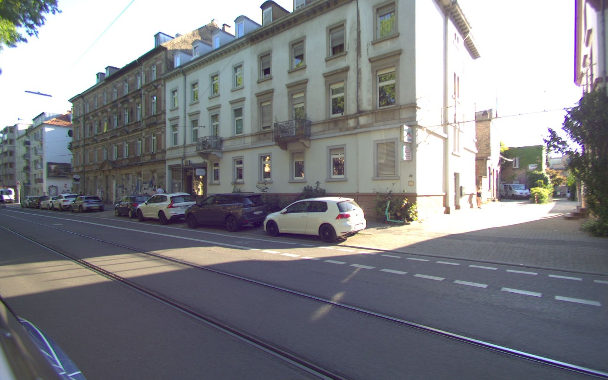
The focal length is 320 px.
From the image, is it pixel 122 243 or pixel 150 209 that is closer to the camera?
pixel 122 243

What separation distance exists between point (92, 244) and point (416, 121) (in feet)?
44.8

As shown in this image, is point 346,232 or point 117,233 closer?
point 346,232

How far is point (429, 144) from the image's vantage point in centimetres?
1638

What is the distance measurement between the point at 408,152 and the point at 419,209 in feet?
8.81

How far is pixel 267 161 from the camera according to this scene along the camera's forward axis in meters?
21.8

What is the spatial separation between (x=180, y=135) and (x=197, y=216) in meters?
15.7

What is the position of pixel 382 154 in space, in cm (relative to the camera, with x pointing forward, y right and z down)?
(1620, 426, -173)

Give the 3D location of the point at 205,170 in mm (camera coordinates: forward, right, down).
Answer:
(26009, -7692, -1447)

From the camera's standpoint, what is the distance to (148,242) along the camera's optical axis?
9.81 metres

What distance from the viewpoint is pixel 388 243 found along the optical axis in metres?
10.0

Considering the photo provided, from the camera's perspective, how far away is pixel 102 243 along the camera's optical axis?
378 inches

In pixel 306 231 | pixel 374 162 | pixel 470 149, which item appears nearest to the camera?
pixel 306 231

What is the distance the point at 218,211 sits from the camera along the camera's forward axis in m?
14.2

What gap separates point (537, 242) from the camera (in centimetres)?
899

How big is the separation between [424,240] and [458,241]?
3.19ft

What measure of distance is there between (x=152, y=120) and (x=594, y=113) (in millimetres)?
32458

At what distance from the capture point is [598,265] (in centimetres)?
679

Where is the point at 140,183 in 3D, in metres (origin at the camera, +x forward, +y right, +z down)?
(34.77, -17.54, -0.58)

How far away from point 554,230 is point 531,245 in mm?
3807

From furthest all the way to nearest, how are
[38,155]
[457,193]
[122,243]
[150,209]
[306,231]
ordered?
[38,155], [457,193], [150,209], [306,231], [122,243]

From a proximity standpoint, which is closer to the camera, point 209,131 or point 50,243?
point 50,243

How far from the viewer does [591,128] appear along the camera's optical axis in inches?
391
